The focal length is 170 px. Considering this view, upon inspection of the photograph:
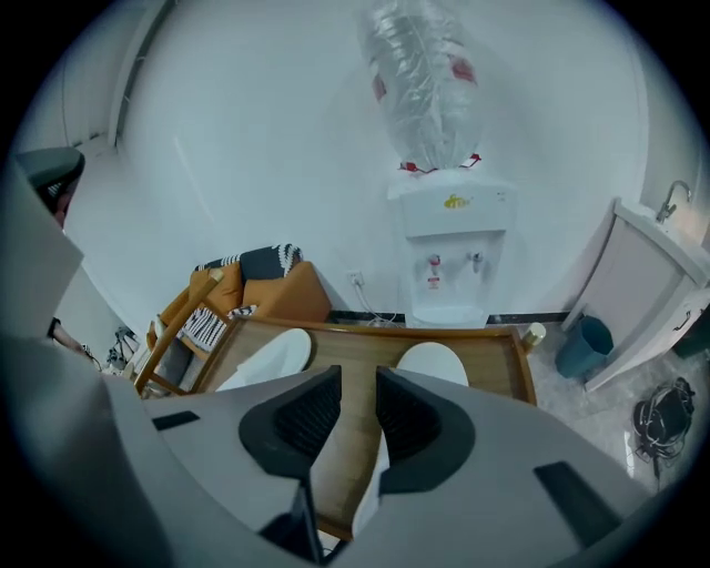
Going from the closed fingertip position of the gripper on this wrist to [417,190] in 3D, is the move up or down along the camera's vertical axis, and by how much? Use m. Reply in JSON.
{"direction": "up", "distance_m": 0.250}

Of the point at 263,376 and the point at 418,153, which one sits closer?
the point at 263,376

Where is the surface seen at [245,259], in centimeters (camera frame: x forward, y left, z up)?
(102.3, 77.3, 18.4)

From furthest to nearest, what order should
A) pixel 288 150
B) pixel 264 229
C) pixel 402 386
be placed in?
pixel 264 229 → pixel 288 150 → pixel 402 386

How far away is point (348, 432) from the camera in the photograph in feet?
0.597

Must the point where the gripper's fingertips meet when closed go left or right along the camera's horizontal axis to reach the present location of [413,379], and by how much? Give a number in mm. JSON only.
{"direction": "right", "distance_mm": 39}

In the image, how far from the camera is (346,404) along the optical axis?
0.693 feet

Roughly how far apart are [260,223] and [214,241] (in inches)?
24.97

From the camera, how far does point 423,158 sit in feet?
1.058

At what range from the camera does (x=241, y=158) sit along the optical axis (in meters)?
0.614

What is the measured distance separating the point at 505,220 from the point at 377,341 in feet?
1.247

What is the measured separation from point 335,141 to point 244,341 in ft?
2.359

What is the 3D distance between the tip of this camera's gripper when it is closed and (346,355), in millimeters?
176

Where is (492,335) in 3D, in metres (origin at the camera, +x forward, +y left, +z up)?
(0.211, -0.206, -0.077)

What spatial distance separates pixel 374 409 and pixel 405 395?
0.165 meters

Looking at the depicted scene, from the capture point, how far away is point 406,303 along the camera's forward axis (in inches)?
21.05

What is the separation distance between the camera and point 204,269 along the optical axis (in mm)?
1280

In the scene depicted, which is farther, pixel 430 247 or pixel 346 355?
pixel 430 247

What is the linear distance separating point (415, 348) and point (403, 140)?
1.450 ft

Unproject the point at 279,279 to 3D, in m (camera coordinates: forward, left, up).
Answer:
(0.927, 0.462, 0.039)

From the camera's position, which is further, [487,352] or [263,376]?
[263,376]

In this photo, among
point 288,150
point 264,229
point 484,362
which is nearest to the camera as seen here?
point 484,362

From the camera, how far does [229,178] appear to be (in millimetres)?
703

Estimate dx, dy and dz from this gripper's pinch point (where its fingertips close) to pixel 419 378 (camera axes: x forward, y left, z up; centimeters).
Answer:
(-1.9, -4.3, -0.2)

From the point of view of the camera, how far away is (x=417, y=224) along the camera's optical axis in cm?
35.3

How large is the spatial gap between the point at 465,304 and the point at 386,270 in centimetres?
41.9

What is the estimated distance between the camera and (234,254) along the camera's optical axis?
44.04 inches
